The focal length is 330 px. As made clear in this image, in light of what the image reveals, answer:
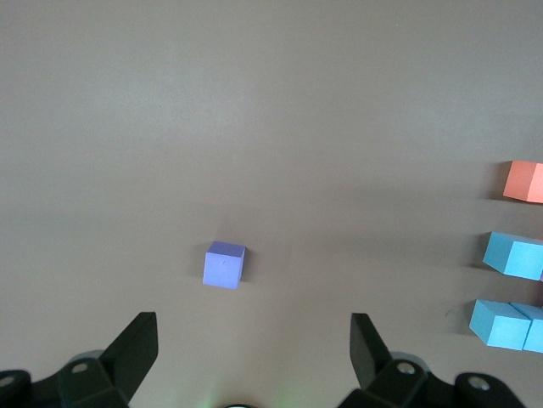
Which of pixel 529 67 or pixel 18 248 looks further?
pixel 18 248

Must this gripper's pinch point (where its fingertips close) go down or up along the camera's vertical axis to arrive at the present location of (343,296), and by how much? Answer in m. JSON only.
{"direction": "down", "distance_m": 0.106}

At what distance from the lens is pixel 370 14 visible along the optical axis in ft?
1.73

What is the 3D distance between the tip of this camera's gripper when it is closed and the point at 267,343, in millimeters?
531

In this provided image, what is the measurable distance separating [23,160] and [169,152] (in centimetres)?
27.3

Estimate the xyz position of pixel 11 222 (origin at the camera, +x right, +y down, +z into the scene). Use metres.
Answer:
(-0.501, 0.028, 0.621)

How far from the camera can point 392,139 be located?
565 millimetres

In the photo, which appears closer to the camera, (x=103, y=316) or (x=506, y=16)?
(x=506, y=16)

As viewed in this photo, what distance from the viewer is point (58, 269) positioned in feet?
2.09

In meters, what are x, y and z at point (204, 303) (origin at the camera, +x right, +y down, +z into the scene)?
(-0.135, 0.186, 0.640)

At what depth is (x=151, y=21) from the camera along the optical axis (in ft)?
1.78

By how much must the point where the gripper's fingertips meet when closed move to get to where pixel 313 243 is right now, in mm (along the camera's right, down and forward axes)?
(83, 4, 443)

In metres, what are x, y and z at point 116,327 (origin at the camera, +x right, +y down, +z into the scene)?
(-0.317, 0.241, 0.658)

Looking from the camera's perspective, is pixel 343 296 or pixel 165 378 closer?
pixel 343 296

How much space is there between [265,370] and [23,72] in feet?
2.32

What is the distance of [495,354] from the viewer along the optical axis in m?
0.64

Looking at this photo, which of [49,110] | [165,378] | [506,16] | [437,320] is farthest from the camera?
[165,378]

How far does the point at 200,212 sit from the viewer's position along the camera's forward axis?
60.4cm

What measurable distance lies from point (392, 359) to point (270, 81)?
1.688ft

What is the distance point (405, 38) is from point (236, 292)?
1.752ft

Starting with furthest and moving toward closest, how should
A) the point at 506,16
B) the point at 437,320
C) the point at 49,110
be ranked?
the point at 437,320, the point at 49,110, the point at 506,16

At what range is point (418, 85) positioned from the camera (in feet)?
1.79

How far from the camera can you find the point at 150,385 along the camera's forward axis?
0.68m

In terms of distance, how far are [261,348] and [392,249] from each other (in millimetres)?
320

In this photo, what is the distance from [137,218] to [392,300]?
504 millimetres

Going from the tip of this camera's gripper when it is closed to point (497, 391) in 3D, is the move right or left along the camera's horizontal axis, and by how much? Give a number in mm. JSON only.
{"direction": "right", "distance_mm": 74}

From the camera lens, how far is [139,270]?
2.073ft
